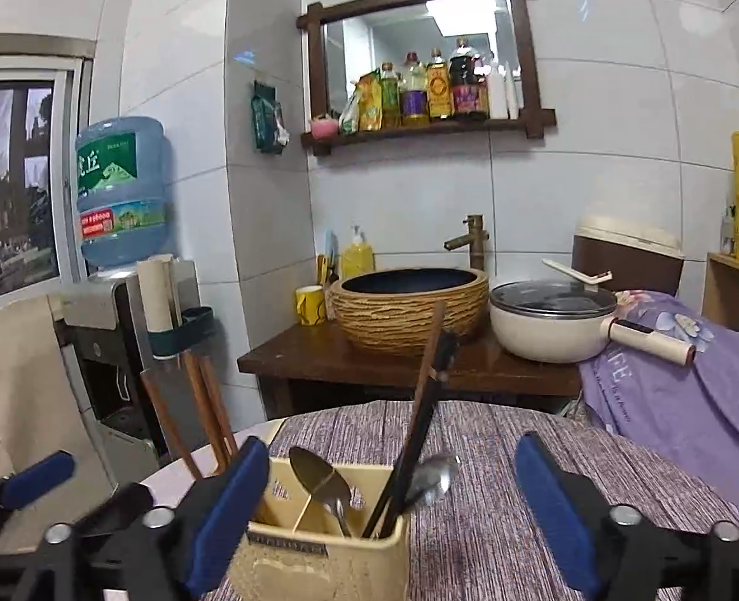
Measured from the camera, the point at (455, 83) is 94.0 centimeters away.
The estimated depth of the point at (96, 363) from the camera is 89.2 centimeters.
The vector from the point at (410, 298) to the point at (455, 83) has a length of 63.5 centimeters.
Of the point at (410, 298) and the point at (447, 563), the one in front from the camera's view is the point at (447, 563).
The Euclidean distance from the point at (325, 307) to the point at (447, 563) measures 93.4 centimeters.
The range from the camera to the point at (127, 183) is 80.4 centimeters.
